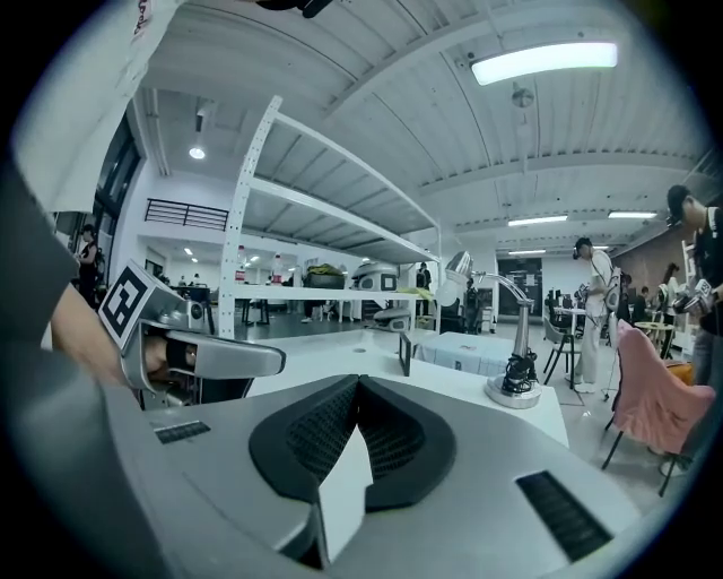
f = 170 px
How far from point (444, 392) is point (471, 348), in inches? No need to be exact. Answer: 34
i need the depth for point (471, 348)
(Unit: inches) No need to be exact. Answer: 40
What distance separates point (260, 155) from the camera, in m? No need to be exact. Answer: 0.81
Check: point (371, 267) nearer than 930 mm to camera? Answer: no
